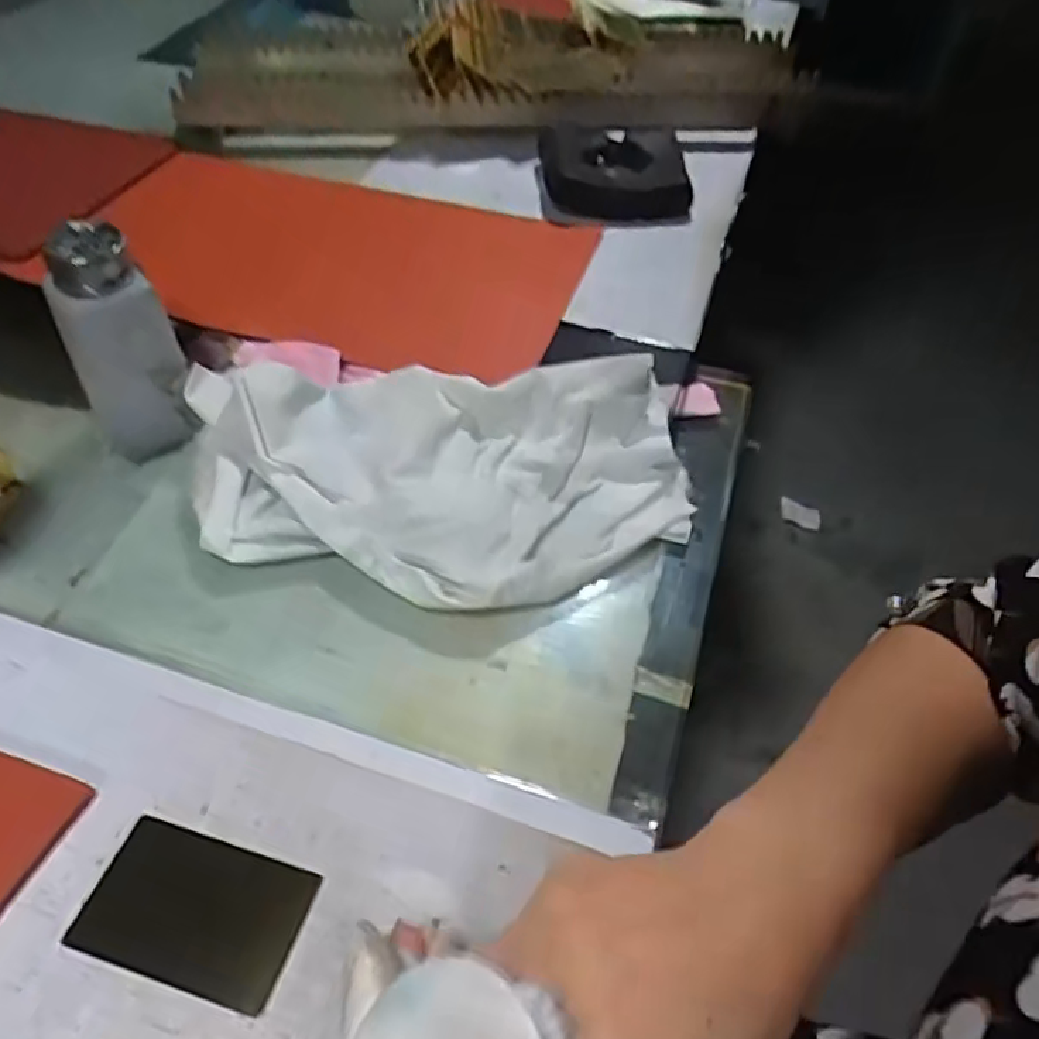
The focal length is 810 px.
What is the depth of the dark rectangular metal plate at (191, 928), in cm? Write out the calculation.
Opposite edges: (101, 876), (292, 948)
Actual size ≈ 8.0 cm
Apparent size = √((292 - 101)² + (948 - 876)²) = 204 px
Depth = focal length × actual size / apparent size = 810 × 8.0 / 204 = 31.8 cm
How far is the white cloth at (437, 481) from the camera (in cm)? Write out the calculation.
Opposite edges: (193, 498), (691, 485)
Actual size ≈ 28.0 cm
Apparent size = √((691 - 193)² + (498 - 485)²) = 498 px
Depth = focal length × actual size / apparent size = 810 × 28.0 / 498 = 45.5 cm
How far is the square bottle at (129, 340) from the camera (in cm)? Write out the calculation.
Opposite edges: (68, 220), (166, 452)
Actual size ≈ 14.1 cm
Apparent size = √((166 - 68)² + (452 - 220)²) = 252 px
Depth = focal length × actual size / apparent size = 810 × 14.1 / 252 = 45.3 cm
